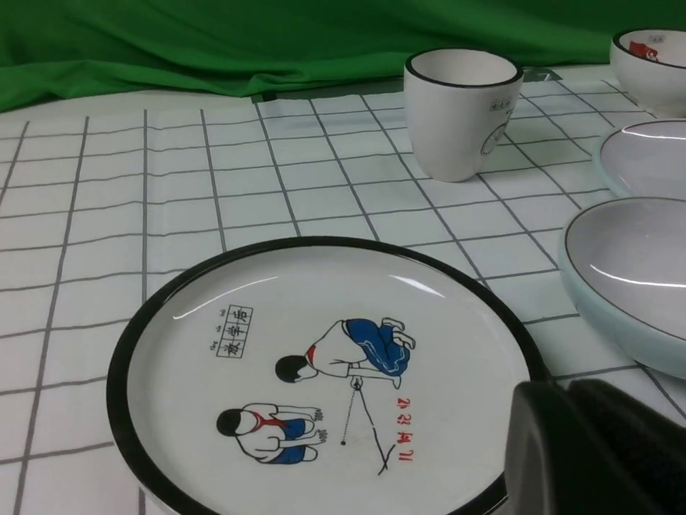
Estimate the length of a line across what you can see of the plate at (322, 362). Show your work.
True size ~ 19.2 cm
Edges: (108, 375), (546, 375)
Apparent size = 546 - 108 = 438 px
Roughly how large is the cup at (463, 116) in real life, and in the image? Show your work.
True size ~ 9.5 cm
Edges: (463, 48), (463, 180)
Apparent size = 180 - 48 = 132 px
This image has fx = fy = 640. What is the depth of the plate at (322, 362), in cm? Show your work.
Distance from the camera = focal length * true size / apparent size = 640 * 19.2 / 438 = 28.1 cm
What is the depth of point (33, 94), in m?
0.572
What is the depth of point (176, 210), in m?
0.436
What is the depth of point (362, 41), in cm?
62.2
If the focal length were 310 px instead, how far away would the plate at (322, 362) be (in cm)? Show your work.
Distance from the camera = focal length * true size / apparent size = 310 * 19.2 / 438 = 13.6 cm
